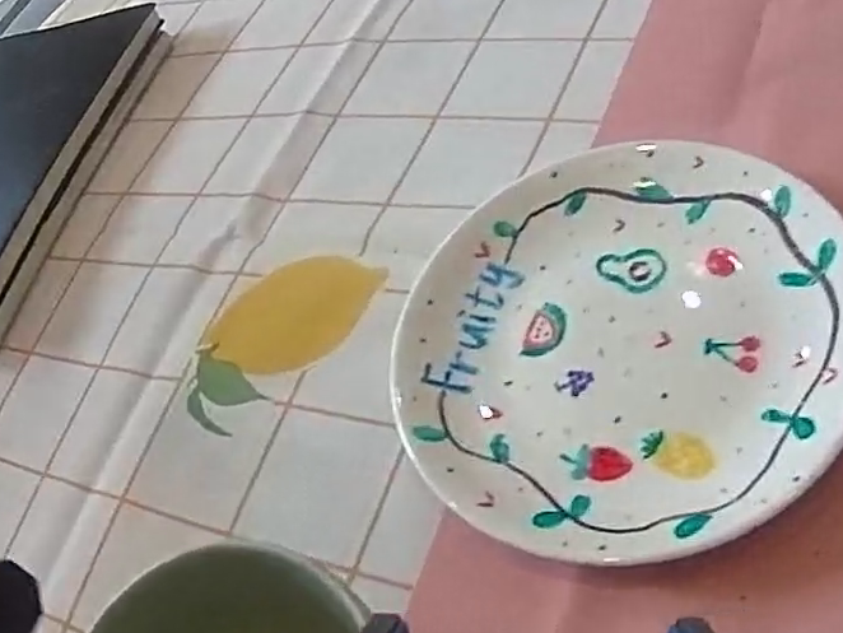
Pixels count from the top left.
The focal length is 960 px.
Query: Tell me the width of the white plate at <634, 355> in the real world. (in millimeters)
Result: 145 mm
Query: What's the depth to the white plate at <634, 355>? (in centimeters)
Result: 28.2 cm
